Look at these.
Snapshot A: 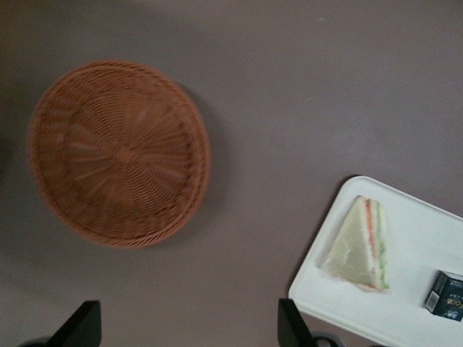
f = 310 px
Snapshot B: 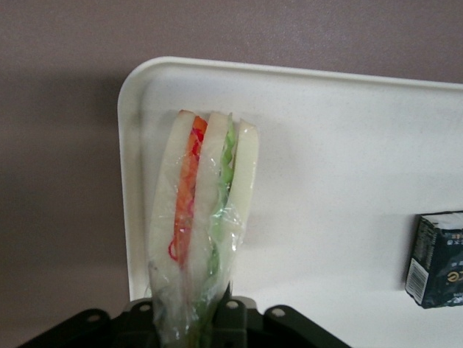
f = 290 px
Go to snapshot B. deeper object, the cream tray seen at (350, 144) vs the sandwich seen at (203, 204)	The cream tray.
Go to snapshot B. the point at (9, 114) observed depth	19.2 centimetres.
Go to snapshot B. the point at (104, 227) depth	22.3 centimetres.
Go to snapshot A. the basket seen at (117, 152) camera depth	51.7 centimetres.
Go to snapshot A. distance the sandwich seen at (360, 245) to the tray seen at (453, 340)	25.1 centimetres.
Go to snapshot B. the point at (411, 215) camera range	22.8 centimetres.
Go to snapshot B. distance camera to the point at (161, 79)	18.6 centimetres.
